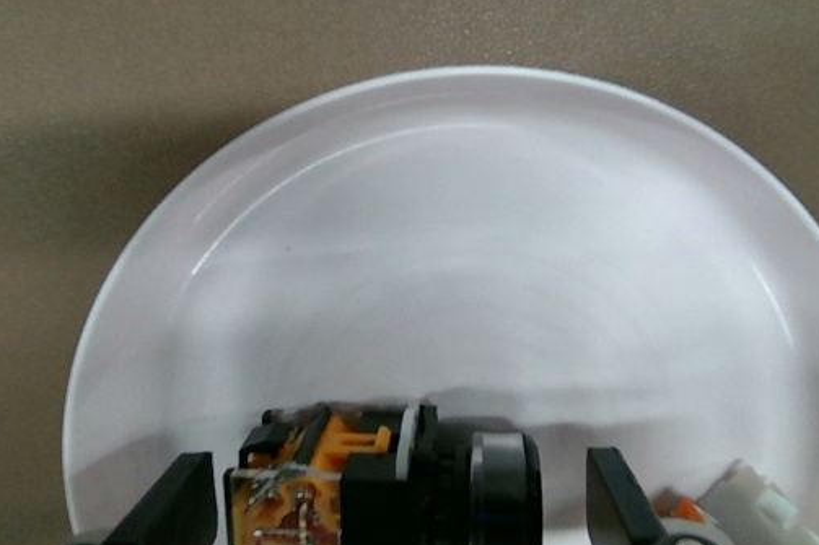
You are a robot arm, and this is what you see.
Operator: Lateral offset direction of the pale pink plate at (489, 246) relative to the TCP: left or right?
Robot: Right.
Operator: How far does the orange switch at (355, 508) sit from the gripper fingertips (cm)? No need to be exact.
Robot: approx 3 centimeters
